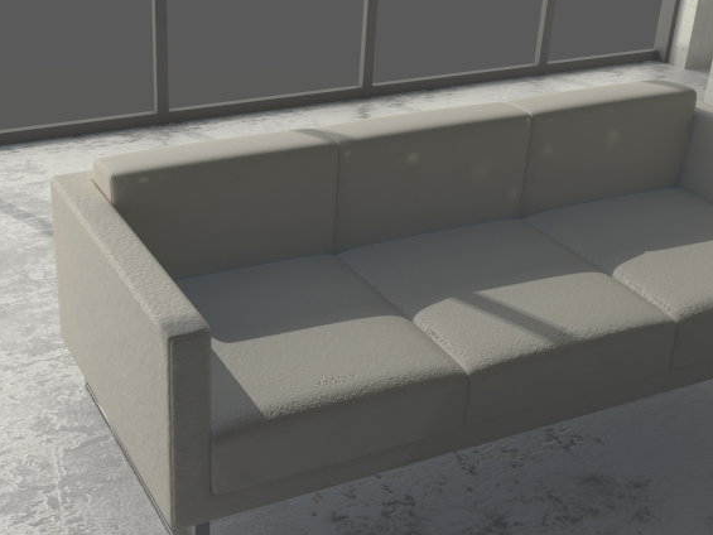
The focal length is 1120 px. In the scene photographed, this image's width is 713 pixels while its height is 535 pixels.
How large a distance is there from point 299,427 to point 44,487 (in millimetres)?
691

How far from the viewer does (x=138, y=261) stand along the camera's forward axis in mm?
2200

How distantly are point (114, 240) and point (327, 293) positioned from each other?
535mm

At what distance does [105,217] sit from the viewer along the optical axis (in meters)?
2.37

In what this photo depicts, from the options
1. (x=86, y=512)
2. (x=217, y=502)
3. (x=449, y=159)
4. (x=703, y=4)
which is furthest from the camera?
(x=703, y=4)

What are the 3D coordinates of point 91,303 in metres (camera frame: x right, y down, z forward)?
(-0.58, 0.08, 2.40)

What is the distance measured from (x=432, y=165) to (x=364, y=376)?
749mm

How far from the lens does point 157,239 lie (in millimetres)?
2531

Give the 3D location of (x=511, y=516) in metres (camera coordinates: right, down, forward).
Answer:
(0.34, 0.55, 2.50)

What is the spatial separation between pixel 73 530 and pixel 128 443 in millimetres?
229

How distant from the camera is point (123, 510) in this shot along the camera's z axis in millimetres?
2427

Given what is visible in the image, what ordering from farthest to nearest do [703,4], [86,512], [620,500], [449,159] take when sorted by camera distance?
[703,4] > [449,159] > [620,500] > [86,512]

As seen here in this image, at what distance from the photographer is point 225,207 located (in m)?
2.58

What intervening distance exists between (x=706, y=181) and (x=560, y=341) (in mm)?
1018

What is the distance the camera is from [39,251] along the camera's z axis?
350 centimetres

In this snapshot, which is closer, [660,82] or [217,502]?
[217,502]

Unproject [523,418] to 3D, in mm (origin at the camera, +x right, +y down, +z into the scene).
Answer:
(365, 332, 2495)

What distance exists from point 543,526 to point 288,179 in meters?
0.97

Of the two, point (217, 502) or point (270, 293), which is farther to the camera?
point (270, 293)

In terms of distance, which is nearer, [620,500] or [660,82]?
[620,500]

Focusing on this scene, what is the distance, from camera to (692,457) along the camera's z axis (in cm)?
275

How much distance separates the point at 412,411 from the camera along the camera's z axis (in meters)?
2.29

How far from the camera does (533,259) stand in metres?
2.79
